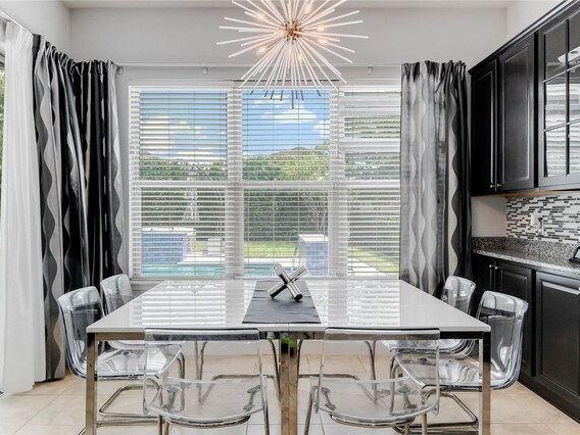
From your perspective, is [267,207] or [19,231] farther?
[267,207]

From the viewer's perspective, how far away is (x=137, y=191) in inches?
163

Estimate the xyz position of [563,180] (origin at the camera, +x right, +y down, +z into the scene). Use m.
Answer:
(1.68, -0.23, 2.95)

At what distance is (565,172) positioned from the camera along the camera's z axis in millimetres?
2940

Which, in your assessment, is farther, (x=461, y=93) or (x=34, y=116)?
(x=461, y=93)

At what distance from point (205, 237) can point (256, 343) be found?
2465 millimetres

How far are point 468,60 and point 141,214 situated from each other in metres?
3.17

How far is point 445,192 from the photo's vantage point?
3.97 m

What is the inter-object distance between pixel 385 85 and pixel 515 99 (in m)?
1.09

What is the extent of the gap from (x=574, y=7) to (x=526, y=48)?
498 mm

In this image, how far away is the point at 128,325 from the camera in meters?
2.01

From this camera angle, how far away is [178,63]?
4.03 m

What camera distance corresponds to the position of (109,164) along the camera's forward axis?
153 inches

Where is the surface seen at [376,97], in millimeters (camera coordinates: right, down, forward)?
(758, -1057, 4179)

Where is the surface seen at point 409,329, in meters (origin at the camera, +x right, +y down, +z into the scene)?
(0.46, 0.43, 1.84)

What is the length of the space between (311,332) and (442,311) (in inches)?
28.1

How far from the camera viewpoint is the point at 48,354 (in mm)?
3356

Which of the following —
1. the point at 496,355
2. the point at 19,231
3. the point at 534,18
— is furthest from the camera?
the point at 534,18

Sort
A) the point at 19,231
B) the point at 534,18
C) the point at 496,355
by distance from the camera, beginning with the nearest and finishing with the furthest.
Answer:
the point at 496,355
the point at 19,231
the point at 534,18

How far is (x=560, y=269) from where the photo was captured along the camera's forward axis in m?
2.87

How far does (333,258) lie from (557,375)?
6.13 feet

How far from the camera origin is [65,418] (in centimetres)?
278
